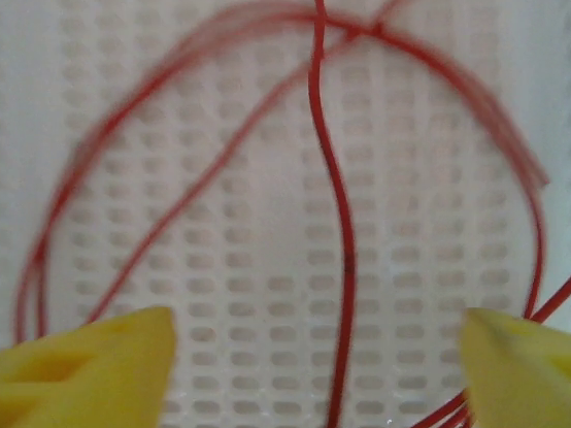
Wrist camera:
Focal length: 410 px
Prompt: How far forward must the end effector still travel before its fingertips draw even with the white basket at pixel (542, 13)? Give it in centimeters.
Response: Approx. 8.0 cm.

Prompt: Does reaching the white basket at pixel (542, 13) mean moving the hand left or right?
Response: From what I can see, right.

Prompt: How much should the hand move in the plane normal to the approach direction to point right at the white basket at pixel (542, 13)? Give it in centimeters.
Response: Move the gripper 7.6 cm to the right and 6.2 cm up.

